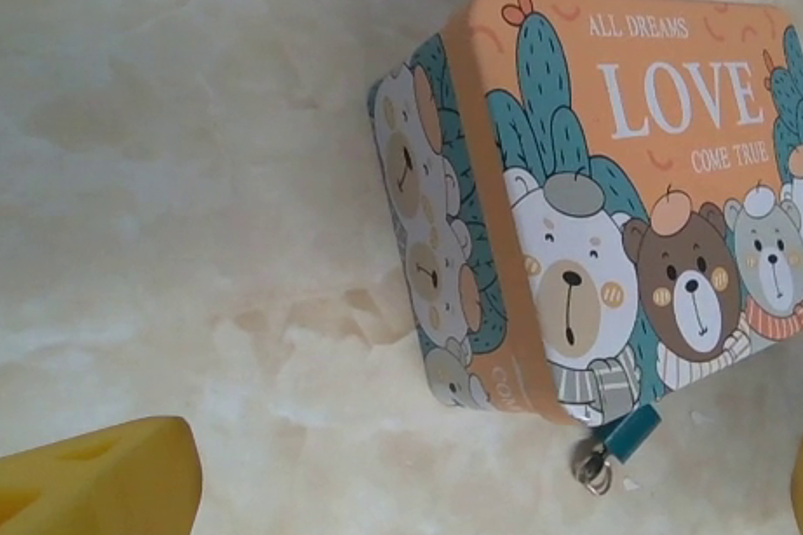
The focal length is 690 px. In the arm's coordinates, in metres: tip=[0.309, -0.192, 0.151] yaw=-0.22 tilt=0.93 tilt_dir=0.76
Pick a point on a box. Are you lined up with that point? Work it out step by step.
Box: pixel (612, 176)
Going straight down, the gripper lands at: (216, 425)
Offset right in the image ≈ 0.089 m
Offset up in the image ≈ 0.074 m
Image right, in the arm's axes = (cos(yaw), sin(yaw)) = (cos(-0.22), sin(-0.22)) = (0.976, -0.218)
Image up, in the arm's axes = (-sin(yaw), cos(yaw)) = (0.218, 0.976)
Move = offset right · image right + offset up · image up = 0.089 · (0.976, -0.218) + 0.074 · (0.218, 0.976) = (0.103, 0.053) m
Target = tip + move = (0.309, -0.192) + (0.103, 0.053) = (0.412, -0.139) m
Distance to move = √(0.103² + 0.053²) = 0.116 m
Lined up (within 0.02 m)? 0.116 ≥ 0.02, so no
